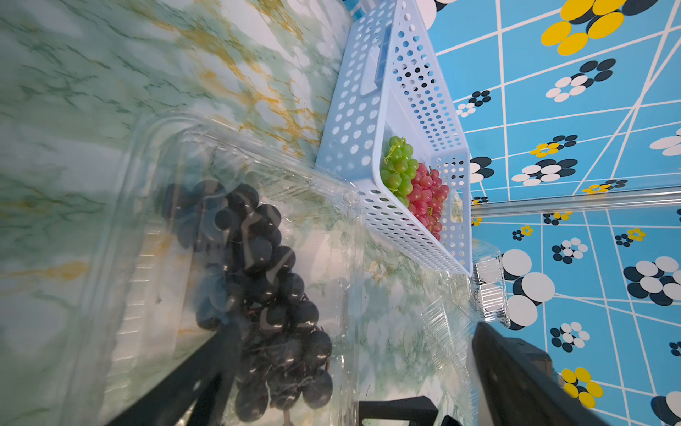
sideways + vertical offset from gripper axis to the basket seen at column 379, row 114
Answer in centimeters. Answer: Shift 2.3 cm to the right and 5.9 cm up.
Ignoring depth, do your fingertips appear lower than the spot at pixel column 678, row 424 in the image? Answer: No.
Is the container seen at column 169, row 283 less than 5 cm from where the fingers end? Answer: no
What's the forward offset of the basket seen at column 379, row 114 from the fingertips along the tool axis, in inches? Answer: Looks like 5.4 in.
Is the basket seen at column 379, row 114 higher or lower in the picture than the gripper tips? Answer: In the picture, the basket seen at column 379, row 114 appears higher than the gripper tips.
